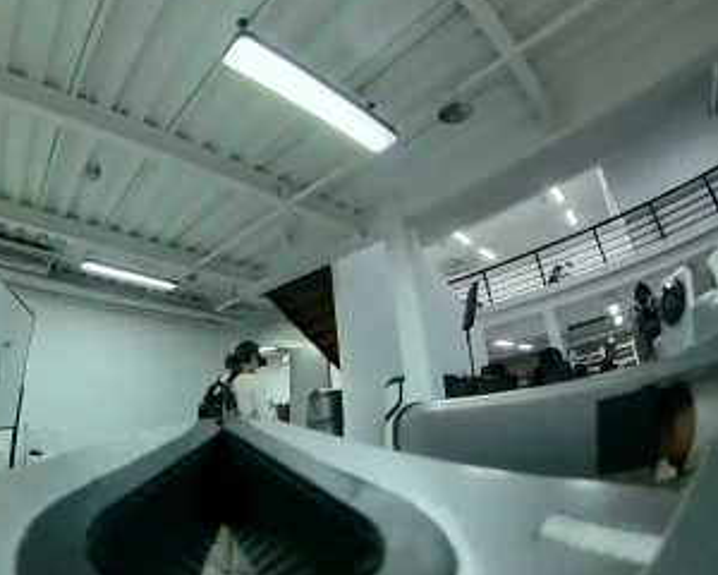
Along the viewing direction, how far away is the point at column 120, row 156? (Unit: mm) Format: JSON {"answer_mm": 2216}
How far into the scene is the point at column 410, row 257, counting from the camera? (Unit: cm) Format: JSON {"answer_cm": 329.6}
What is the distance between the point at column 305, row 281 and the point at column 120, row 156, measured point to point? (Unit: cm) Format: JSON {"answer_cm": 283.3}
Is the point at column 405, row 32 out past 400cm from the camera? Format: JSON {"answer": false}
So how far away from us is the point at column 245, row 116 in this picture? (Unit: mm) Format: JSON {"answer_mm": 2187}
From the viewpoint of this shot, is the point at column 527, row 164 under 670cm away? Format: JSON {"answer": true}
